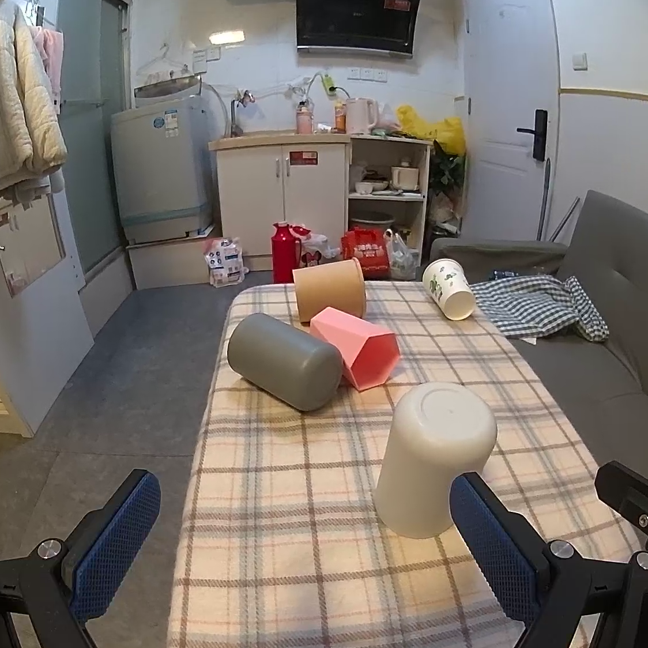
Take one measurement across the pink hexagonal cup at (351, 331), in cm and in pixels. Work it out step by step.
Actual size ~ 10.2 cm
Opposite edges: (333, 307), (387, 378)
Size in pixels = sqrt((387 - 333)**2 + (378 - 307)**2) = 89 px
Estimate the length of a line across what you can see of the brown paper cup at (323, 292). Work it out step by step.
Actual size ~ 8.7 cm
Opposite edges: (295, 296), (363, 287)
Size in pixels = sqrt((363 - 295)**2 + (296 - 287)**2) = 69 px
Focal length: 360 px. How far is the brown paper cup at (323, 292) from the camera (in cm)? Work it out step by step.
Depth = focal length * actual size / size in pixels = 360 * 8.7 / 69 = 45.4 cm
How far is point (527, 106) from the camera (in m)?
1.07
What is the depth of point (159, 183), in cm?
157.2
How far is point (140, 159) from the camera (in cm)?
147.1
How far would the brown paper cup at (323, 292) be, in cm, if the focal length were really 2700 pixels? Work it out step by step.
Depth = focal length * actual size / size in pixels = 2700 * 8.7 / 69 = 340.4 cm
